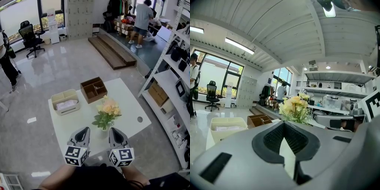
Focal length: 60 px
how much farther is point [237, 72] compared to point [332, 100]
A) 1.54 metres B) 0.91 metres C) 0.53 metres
A
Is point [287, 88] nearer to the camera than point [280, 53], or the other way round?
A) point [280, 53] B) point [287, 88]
A
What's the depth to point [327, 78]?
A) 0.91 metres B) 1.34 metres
B
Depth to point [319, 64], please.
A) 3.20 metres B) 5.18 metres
B
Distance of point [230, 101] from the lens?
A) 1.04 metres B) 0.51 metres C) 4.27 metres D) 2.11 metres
D
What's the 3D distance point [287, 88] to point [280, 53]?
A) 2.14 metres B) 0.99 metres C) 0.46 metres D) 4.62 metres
D
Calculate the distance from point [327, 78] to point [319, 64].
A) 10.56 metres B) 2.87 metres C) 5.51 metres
C
